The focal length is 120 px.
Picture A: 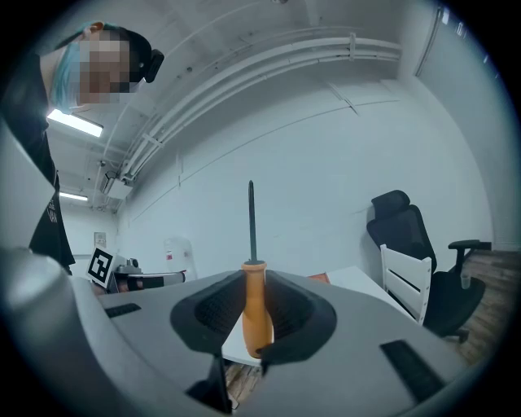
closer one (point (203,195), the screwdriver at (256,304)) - the screwdriver at (256,304)
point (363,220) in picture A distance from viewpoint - 32.9 inches
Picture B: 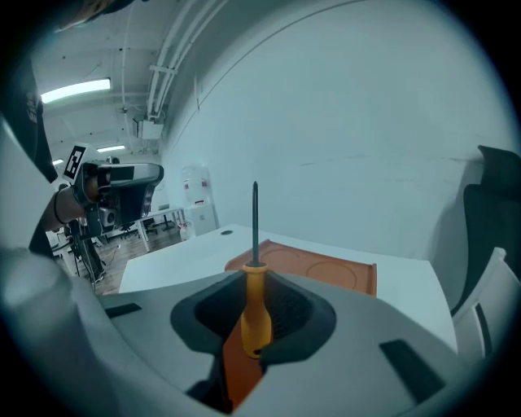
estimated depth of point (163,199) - 153.2 inches
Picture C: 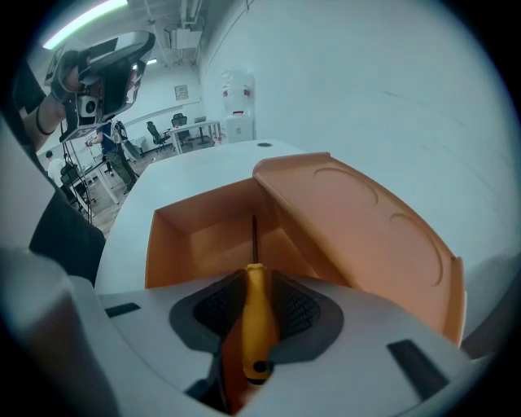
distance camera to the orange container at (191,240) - 6.1 inches
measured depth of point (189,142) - 143.9 inches
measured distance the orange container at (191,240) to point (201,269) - 1.8 inches
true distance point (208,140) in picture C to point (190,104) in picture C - 56.9 inches
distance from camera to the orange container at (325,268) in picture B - 7.9 inches
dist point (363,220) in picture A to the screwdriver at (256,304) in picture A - 44.6 inches
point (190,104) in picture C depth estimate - 122.2 inches
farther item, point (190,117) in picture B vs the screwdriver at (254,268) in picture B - point (190,117) in picture B
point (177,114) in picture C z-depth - 111.9 inches
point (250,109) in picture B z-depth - 29.6 inches
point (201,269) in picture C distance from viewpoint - 5.2 inches
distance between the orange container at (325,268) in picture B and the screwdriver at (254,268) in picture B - 6.8 inches
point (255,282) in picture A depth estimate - 3.9 inches
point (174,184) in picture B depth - 99.7 inches
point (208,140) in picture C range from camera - 150.6 inches
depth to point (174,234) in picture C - 5.7 inches
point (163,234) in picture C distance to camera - 4.6 inches
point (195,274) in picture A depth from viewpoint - 52.8 inches
